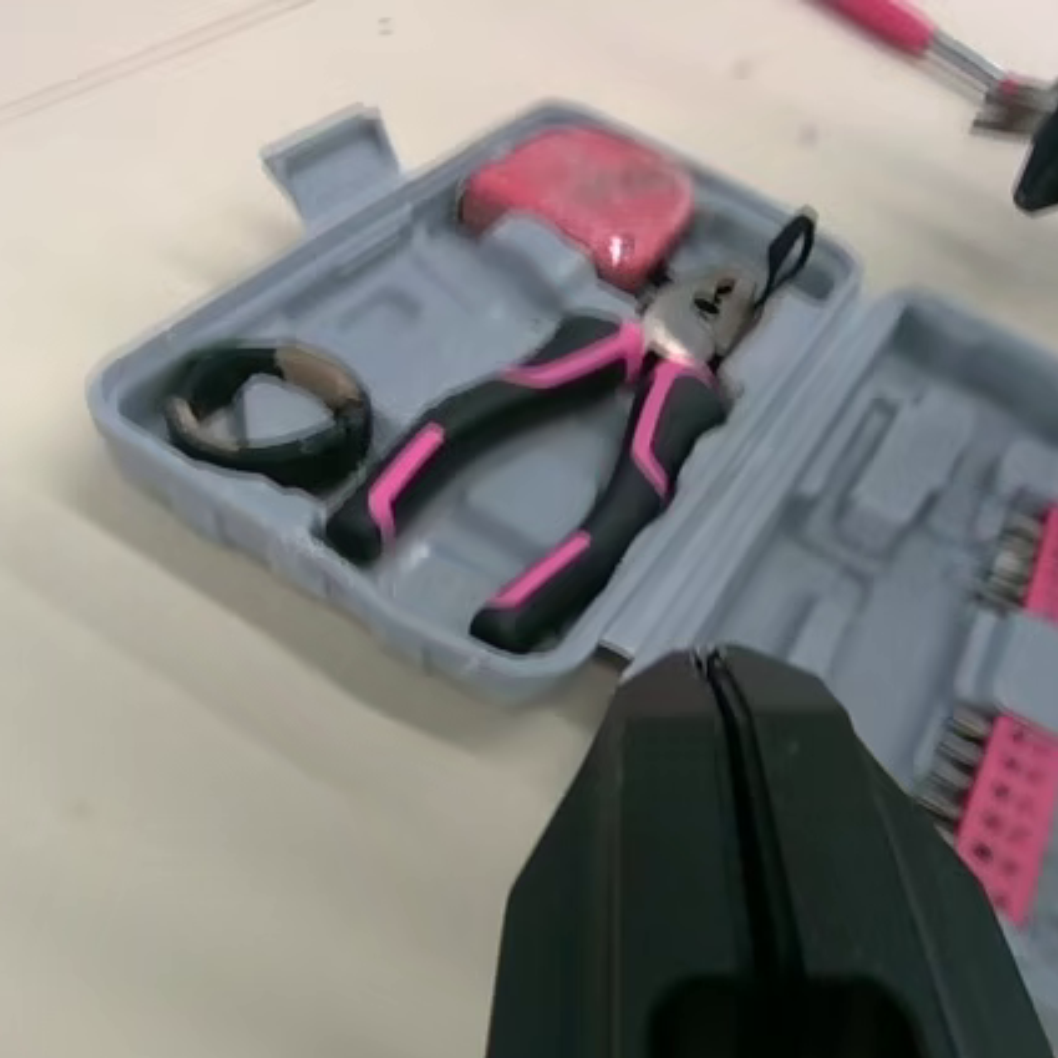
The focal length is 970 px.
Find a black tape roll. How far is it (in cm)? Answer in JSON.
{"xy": [317, 459], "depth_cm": 20.1}
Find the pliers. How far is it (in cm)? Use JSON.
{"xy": [670, 349], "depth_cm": 24.9}
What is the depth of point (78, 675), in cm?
18.0
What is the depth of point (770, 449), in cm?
23.7
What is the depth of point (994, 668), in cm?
21.1
